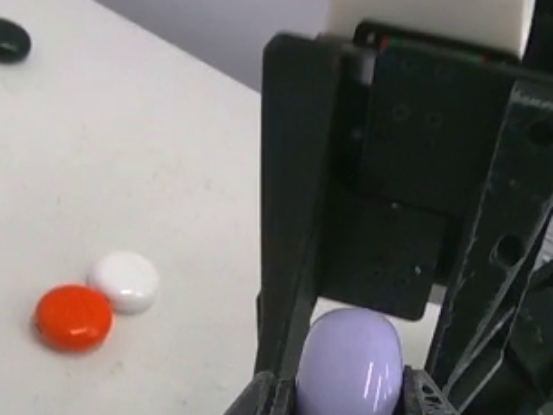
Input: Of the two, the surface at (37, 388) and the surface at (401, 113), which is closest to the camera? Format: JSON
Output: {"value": "surface at (401, 113)"}
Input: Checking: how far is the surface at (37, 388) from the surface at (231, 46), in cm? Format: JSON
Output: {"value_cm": 48.5}
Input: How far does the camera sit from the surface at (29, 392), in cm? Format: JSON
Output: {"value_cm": 44.6}
